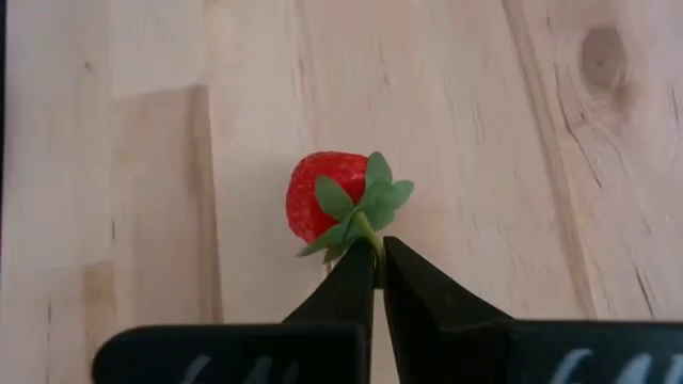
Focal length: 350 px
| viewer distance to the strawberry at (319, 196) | 4.5 in |
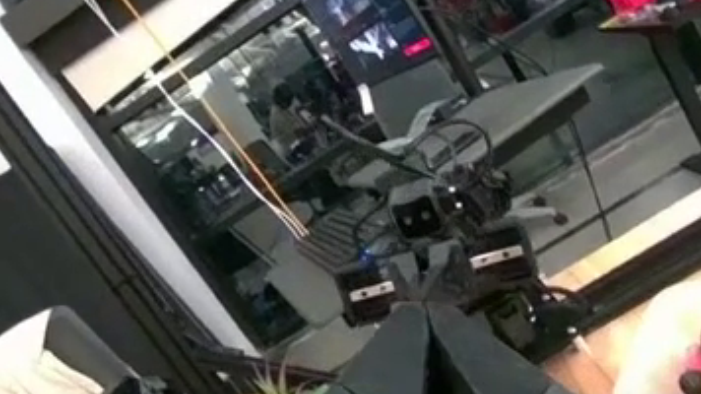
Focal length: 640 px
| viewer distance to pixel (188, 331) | 29.7 in |
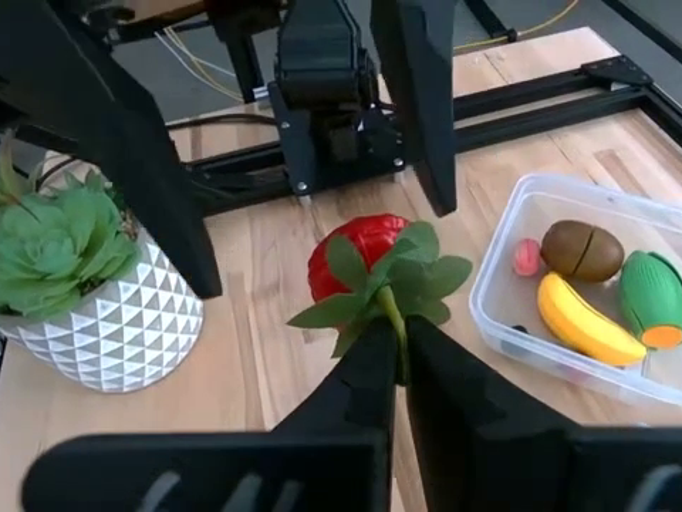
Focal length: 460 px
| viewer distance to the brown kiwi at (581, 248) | 14.7 in |
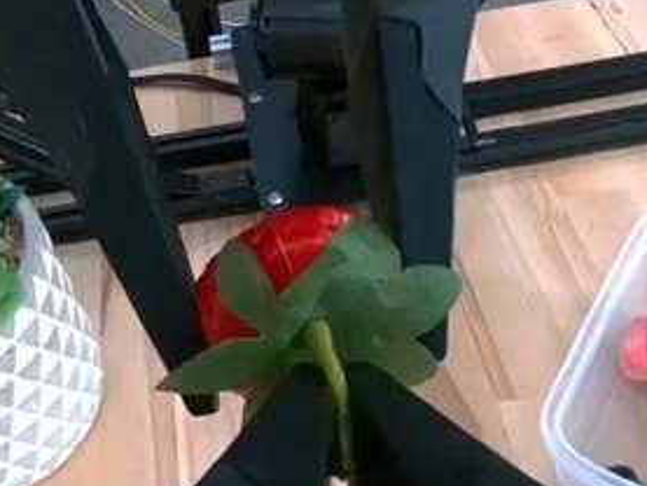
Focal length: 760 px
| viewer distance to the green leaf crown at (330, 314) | 4.3 in |
